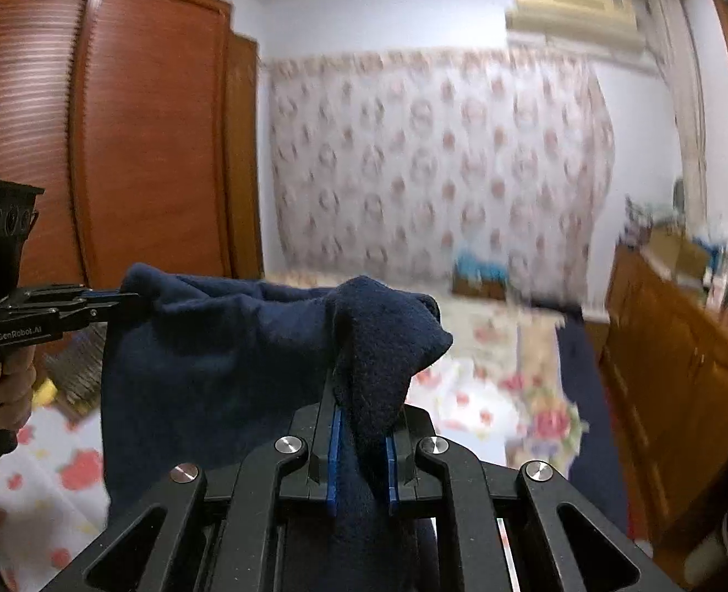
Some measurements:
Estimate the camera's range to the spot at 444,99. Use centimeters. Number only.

174.4

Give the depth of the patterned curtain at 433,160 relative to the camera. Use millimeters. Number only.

1897

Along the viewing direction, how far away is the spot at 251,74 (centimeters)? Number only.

192.6

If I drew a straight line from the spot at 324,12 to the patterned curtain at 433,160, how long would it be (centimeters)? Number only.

131.2

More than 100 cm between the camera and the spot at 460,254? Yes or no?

Yes

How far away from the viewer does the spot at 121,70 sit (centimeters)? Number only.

70.5

